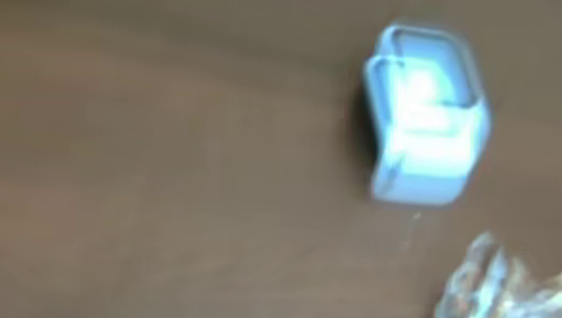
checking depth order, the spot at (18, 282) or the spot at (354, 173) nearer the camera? The spot at (18, 282).
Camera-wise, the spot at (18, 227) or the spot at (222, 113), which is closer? The spot at (18, 227).
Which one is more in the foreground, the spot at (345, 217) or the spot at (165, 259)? The spot at (165, 259).
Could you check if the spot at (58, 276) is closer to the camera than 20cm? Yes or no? No.
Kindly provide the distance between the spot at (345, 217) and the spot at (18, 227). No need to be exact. About 26cm.
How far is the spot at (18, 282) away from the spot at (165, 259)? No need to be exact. About 10cm.
